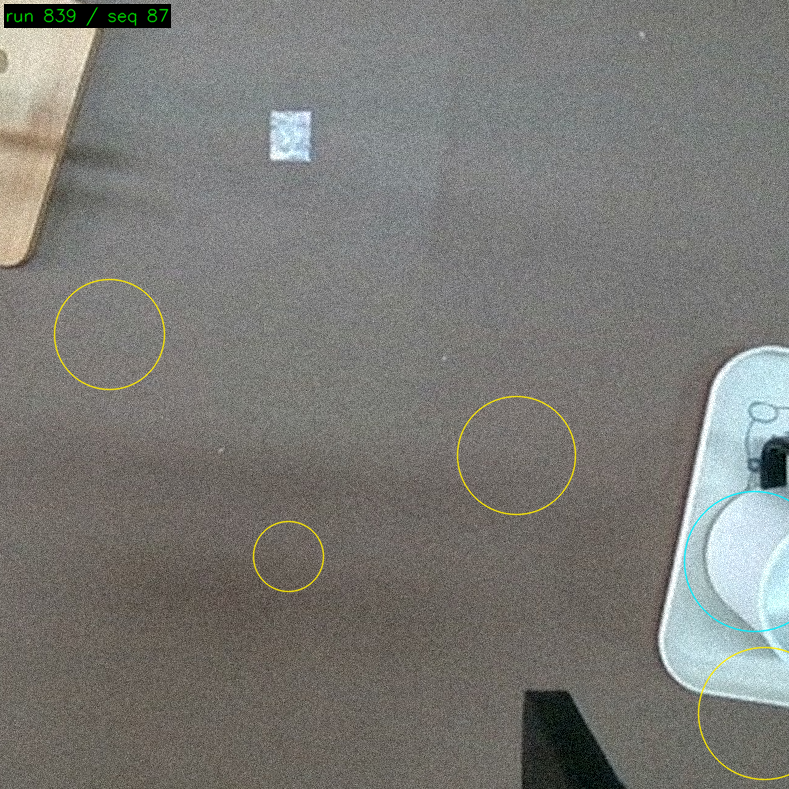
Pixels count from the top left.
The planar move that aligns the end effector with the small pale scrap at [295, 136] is 0.001 meters to the right and 0.159 meters up.
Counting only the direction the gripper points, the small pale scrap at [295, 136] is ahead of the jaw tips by 0.419 meters.
